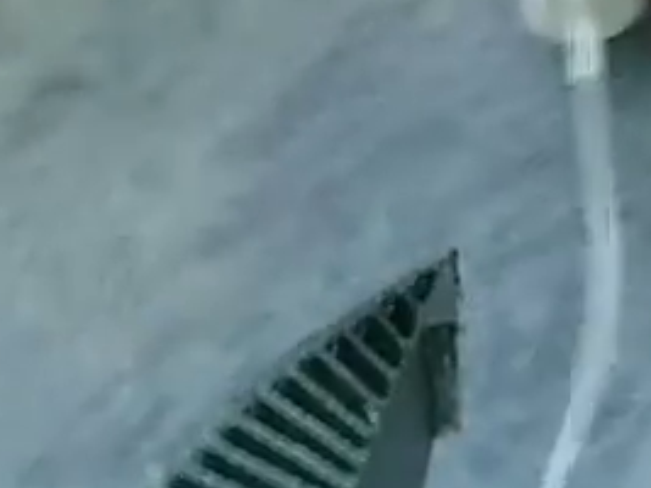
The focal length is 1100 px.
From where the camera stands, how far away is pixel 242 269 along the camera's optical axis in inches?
9.79

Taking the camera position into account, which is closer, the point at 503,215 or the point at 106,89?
the point at 503,215

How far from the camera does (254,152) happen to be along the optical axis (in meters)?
0.257

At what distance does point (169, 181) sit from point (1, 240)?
4.7 centimetres

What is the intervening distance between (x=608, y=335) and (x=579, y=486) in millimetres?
28

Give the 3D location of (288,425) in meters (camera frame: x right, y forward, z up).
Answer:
(-0.003, 0.106, -0.017)

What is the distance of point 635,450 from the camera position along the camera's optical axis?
19.8cm

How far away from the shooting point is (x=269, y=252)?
0.809 feet

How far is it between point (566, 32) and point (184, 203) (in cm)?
9.7

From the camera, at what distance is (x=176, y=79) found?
0.902 feet

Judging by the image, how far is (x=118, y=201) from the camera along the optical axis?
0.271m

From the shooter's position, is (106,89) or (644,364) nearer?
(644,364)

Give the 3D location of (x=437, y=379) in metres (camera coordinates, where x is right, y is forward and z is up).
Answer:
(0.013, 0.125, -0.015)

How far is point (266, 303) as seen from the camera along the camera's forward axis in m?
0.243

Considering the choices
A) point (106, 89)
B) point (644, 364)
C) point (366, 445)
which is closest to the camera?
point (366, 445)

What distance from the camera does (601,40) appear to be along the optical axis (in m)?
0.222

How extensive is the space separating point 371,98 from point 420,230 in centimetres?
3.5

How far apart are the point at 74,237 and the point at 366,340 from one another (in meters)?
0.165

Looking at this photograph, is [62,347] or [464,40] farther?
[62,347]

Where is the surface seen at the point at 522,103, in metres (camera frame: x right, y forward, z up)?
(0.042, 0.229, 0.029)

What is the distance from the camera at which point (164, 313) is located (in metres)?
0.255

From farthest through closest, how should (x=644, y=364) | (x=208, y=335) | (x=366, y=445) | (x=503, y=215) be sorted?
(x=208, y=335), (x=503, y=215), (x=644, y=364), (x=366, y=445)

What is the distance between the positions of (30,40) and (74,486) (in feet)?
0.390
